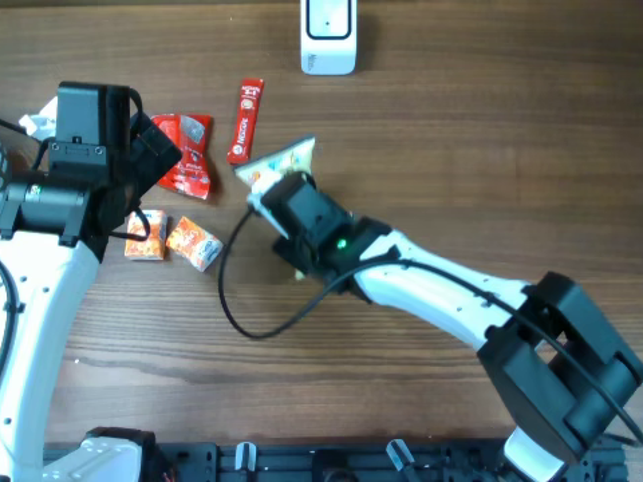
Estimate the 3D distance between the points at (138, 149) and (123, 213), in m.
0.14
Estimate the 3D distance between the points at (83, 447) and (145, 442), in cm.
7.3
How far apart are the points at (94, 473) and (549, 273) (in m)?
0.44
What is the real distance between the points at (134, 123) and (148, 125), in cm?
1.4
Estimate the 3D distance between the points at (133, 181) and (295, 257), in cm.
26.6
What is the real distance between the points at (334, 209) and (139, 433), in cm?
34.2
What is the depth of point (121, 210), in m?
0.52
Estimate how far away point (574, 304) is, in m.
0.46
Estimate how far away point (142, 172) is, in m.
0.65
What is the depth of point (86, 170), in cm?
52.1
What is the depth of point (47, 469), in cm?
54.9
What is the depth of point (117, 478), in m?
0.63
